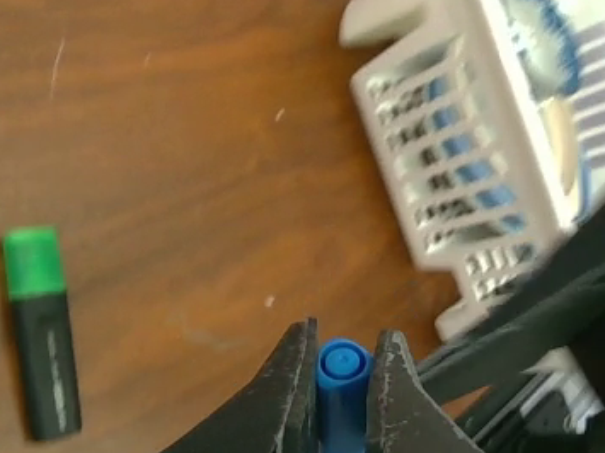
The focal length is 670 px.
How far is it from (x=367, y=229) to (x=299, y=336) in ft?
1.332

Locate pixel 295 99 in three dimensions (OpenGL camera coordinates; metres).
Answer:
(-0.004, 0.097, -0.513)

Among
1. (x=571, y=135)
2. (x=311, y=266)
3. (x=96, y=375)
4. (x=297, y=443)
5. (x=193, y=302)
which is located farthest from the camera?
(x=571, y=135)

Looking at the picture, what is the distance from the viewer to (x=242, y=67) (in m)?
0.485

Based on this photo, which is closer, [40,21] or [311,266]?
[40,21]

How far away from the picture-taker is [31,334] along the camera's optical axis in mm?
342

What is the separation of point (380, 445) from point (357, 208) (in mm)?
453

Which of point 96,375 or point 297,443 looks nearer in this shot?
point 297,443

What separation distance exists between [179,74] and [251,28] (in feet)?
0.261

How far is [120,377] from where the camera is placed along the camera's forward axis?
37.9 cm

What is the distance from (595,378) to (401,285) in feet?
1.196

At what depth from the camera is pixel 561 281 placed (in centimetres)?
15.6

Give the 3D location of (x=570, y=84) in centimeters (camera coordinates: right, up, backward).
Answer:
(24.0, 12.8, -57.3)

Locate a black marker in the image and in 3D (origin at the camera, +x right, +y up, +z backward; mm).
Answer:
[46,368], at (-125, -70, -343)

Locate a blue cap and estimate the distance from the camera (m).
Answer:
[341, 384], 0.125 m

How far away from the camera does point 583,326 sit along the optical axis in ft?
0.581

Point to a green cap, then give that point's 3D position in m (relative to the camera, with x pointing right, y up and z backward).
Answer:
(31, 261), at (-0.133, -0.017, -0.347)

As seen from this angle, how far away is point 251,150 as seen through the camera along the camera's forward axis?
0.473 metres

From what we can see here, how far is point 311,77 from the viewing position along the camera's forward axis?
528mm

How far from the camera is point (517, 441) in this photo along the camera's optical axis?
1.944 feet
